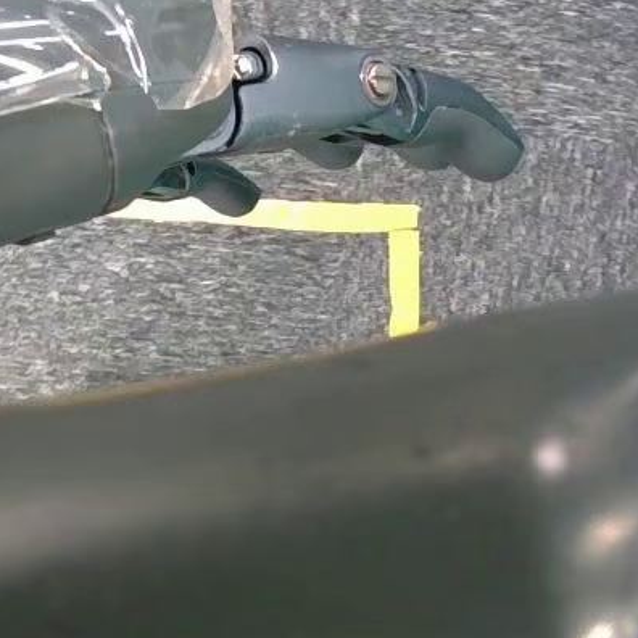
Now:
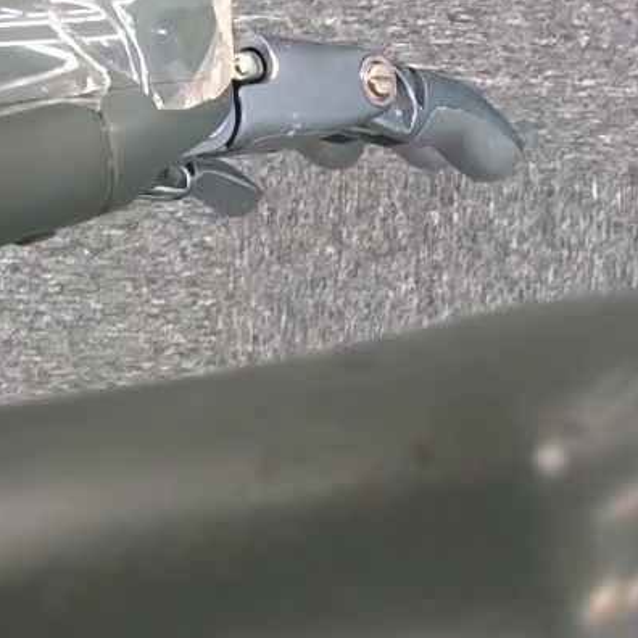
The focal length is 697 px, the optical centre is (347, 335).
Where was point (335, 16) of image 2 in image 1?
out of view
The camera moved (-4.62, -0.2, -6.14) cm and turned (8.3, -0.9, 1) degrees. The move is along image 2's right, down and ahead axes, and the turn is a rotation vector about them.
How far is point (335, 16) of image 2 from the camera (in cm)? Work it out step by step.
Same point in image 1: out of view, so can't triangulate
Estimated depth: about 58.4 cm
